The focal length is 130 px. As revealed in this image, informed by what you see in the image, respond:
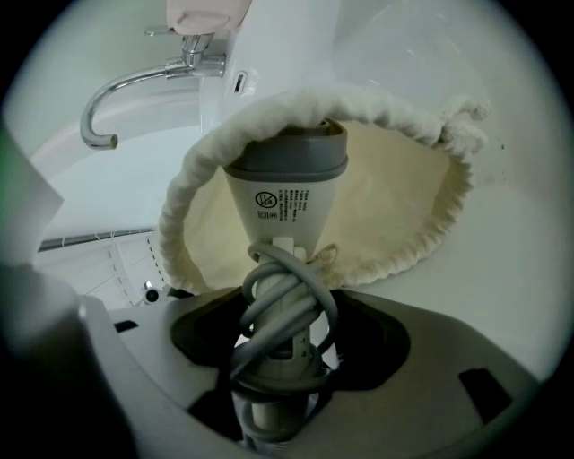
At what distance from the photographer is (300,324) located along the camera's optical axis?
63 millimetres

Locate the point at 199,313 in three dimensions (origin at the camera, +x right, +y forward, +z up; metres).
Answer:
(-0.038, 0.047, -0.038)

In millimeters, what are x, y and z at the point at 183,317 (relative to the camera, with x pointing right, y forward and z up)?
(-43, 41, -38)

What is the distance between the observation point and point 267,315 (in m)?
0.07

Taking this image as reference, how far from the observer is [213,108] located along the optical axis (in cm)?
27.5

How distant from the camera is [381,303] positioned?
0.05 m

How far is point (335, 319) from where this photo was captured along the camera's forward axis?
0.216 feet

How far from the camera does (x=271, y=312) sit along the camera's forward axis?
6.6cm

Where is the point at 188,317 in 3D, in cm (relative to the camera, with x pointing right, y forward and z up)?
(-4.1, 4.2, -3.8)

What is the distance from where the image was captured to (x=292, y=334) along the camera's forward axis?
0.202 feet

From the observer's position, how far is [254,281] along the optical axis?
7.3 cm

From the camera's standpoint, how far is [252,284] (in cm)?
7.3
